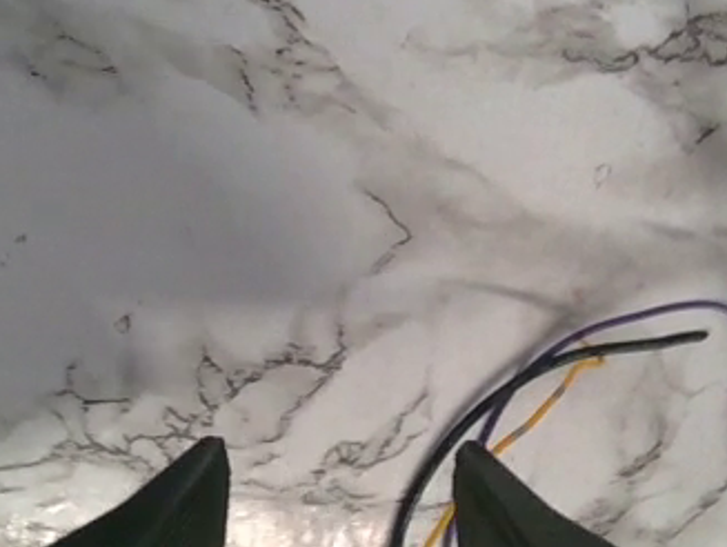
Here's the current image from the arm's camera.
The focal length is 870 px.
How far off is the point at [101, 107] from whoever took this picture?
The camera is 14.5 cm from the point at [101, 107].
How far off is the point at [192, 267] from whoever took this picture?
The camera is 15.8 cm from the point at [192, 267].
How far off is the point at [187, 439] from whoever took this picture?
The camera is 16.5 cm from the point at [187, 439].
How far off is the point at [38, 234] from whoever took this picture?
The camera is 14.5 cm from the point at [38, 234].
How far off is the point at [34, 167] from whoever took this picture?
The camera is 14.2 cm from the point at [34, 167].
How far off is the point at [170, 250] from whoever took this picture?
The camera is 15.6 cm from the point at [170, 250].
